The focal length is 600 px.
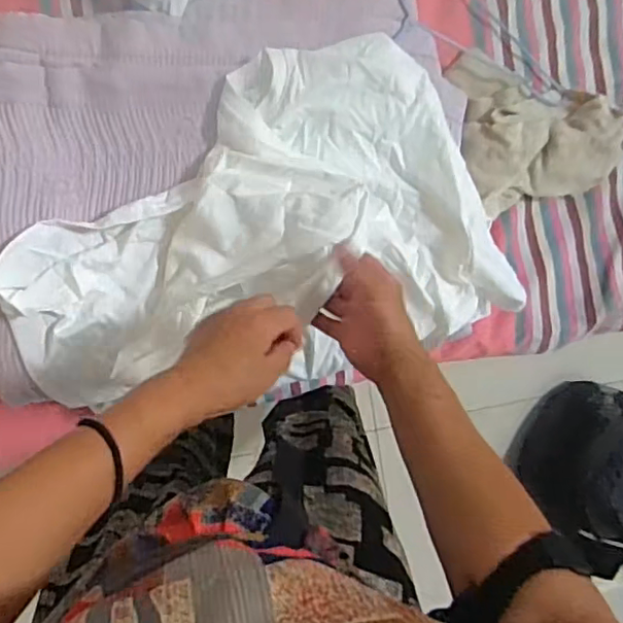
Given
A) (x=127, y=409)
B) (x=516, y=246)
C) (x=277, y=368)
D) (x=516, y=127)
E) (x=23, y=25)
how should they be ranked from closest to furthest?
(x=127, y=409), (x=277, y=368), (x=23, y=25), (x=516, y=127), (x=516, y=246)

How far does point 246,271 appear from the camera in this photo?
57.8 cm

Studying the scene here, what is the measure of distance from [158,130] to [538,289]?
1.654ft

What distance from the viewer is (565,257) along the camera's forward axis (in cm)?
77.8

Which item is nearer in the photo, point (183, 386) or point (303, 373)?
point (183, 386)

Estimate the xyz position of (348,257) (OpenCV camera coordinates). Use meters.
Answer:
(0.030, -0.049, 0.509)

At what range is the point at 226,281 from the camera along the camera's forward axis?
58.3 centimetres

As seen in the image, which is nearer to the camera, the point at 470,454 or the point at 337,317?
the point at 470,454

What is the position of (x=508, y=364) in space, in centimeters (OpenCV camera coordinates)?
(43.8, 10.7, 138.6)

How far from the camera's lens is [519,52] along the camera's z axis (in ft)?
2.420

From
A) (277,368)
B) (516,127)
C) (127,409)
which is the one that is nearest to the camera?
(127,409)

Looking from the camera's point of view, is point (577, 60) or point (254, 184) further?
point (577, 60)

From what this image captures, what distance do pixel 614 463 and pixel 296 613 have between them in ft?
4.326

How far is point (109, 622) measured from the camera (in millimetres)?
268

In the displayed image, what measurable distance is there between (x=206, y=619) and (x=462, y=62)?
0.672m

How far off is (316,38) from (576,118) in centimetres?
32.4

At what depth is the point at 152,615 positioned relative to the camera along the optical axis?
27.7cm

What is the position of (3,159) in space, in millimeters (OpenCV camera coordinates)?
(-300, -151, 563)

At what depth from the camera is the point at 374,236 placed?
604mm

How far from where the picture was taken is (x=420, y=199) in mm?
623

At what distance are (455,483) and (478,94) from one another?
510 millimetres

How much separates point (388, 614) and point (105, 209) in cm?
47.4

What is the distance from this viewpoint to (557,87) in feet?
2.462
